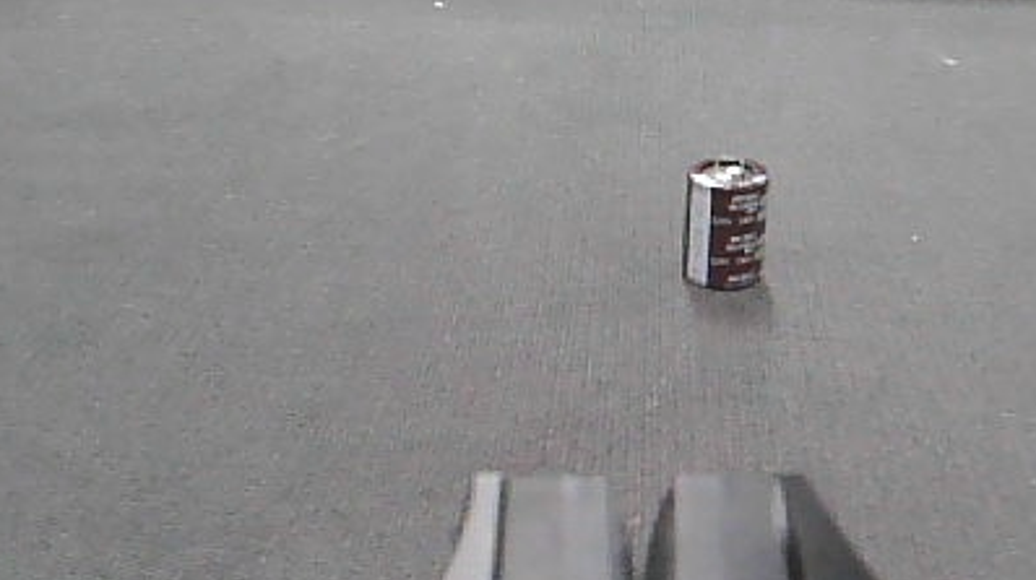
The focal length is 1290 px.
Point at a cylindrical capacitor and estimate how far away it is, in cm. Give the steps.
Pixel: (724, 224)
Edge pixels: (721, 290), (729, 160)
Span in the image = √((729 - 721)² + (290 - 160)²) = 130 px
Real span ≈ 4.9 cm
Distance = focal length · real span / span in the image = 1290 · 4.9 / 130 = 48.6 cm
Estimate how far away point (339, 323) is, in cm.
44.6
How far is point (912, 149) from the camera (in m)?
0.62
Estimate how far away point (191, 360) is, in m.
0.42
